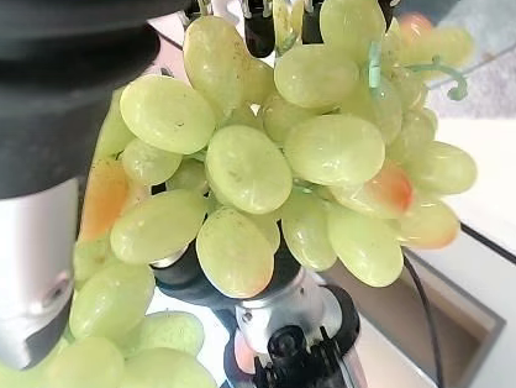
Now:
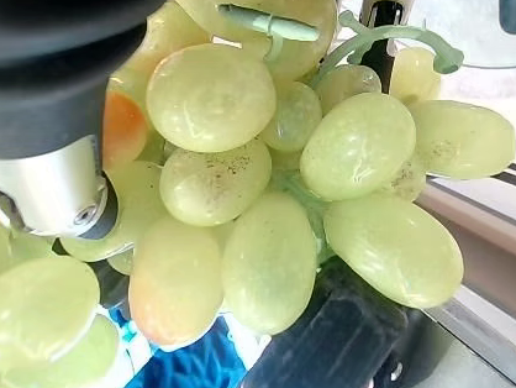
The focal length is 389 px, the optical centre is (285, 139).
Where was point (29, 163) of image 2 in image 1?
on the gripper
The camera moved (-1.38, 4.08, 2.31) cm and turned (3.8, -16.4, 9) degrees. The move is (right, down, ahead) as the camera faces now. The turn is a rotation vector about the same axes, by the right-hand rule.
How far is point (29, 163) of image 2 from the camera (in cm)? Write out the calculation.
In image 1: it moves with the camera, so can't triangulate
Depth ~ 6.1 cm
